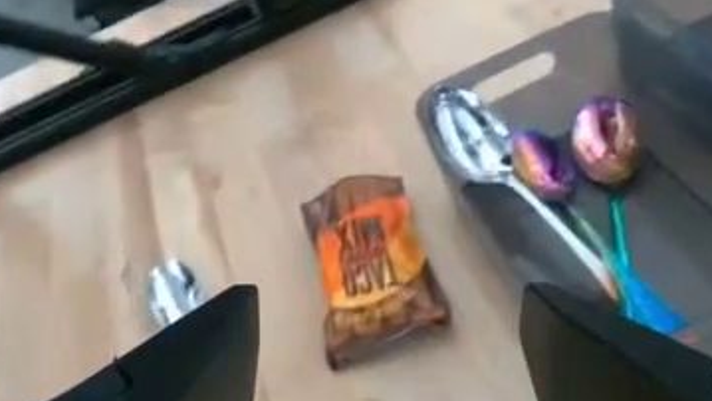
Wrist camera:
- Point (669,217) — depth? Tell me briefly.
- Approximately 37.8 cm.
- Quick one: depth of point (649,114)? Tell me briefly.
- Point (649,114) sits about 43.4 cm away.
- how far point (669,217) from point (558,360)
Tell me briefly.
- I'd say 32.3 cm.
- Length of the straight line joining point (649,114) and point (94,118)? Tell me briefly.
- Around 48.5 cm.
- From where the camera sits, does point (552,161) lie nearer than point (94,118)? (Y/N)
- Y.
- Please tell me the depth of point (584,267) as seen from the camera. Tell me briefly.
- 35.6 cm from the camera.
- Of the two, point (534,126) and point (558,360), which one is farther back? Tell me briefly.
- That would be point (534,126).
